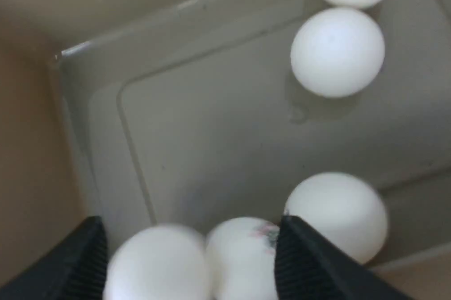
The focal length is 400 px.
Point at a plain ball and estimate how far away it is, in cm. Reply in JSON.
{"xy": [338, 46], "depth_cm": 18.1}
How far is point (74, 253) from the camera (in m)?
0.091
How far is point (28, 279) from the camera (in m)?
0.081
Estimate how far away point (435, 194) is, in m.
0.191
